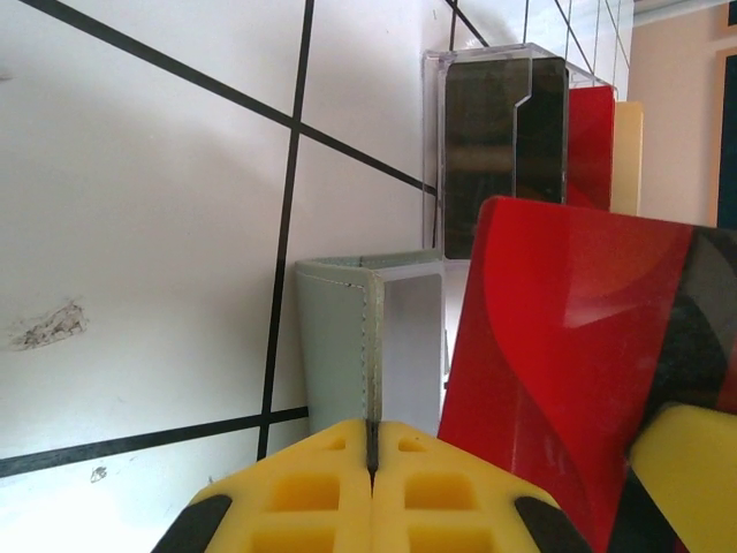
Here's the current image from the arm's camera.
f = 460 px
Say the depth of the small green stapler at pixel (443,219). I don't see a small green stapler.
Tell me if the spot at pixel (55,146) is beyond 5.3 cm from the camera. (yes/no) yes
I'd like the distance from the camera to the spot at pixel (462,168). I'd say 21.7 cm.
